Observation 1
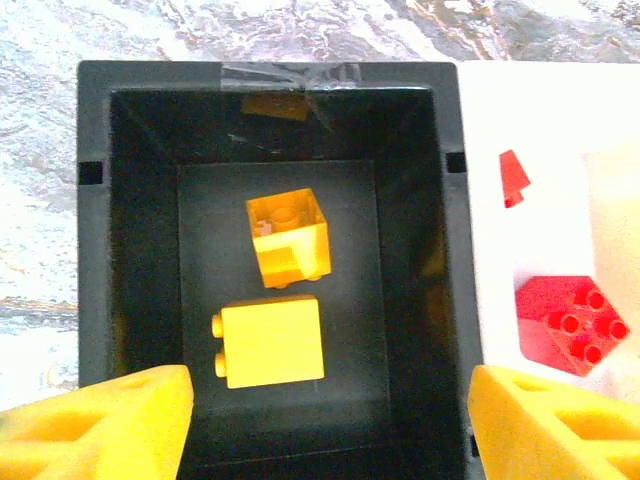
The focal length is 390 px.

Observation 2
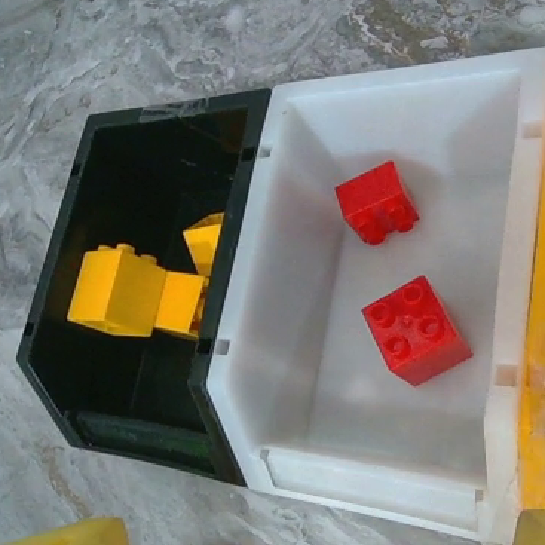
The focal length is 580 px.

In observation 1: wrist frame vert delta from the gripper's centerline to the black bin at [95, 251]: Up 21 millimeters.
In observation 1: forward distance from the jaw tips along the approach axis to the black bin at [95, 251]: 30 millimeters.
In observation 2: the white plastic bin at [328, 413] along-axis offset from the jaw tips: 175 millimeters.
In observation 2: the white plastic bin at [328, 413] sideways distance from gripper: Right 6 millimeters.
